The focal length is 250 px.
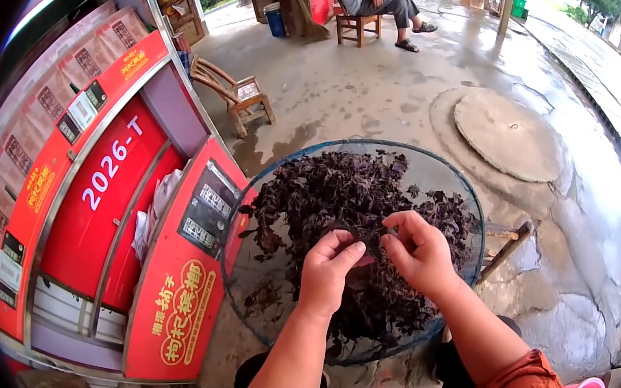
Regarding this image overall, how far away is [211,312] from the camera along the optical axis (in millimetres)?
868

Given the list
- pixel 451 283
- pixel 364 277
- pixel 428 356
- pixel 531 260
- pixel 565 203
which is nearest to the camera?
pixel 451 283

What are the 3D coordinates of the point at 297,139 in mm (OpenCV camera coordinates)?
(-77, -304, 1385)

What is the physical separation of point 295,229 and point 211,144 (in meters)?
0.526

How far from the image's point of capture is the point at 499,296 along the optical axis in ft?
2.431

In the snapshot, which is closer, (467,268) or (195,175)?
(467,268)

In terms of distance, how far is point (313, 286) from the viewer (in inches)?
12.44

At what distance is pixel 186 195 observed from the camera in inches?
31.28

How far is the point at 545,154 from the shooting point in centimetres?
100.3

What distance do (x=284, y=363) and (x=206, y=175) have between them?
0.746m

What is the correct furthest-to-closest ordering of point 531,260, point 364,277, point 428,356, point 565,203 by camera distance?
point 565,203 > point 531,260 > point 428,356 > point 364,277

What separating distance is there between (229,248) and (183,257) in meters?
0.240

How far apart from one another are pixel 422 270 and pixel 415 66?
79.97 inches

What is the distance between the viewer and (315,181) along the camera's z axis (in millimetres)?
634

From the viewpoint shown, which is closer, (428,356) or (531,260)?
(428,356)

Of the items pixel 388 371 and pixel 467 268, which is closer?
pixel 467 268

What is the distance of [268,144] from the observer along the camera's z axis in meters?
1.402

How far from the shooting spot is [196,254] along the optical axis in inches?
32.18

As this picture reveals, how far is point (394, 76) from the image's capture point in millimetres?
1687

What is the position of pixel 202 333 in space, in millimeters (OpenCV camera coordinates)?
(-448, 531, 808)

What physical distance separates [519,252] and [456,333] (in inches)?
35.93

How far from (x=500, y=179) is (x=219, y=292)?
144.8 cm

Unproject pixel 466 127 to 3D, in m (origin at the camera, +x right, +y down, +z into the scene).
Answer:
(0.886, -0.400, 1.210)
